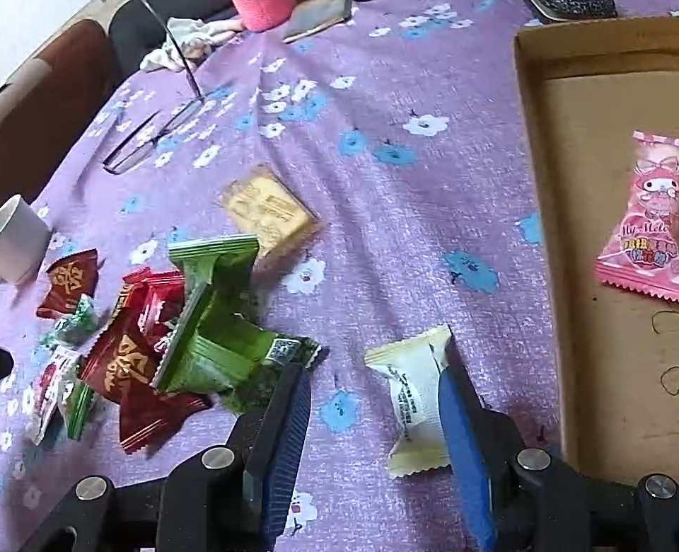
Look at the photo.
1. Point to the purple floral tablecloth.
<378, 170>
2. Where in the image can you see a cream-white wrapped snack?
<414, 400>
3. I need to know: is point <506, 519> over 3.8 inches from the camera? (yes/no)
No.
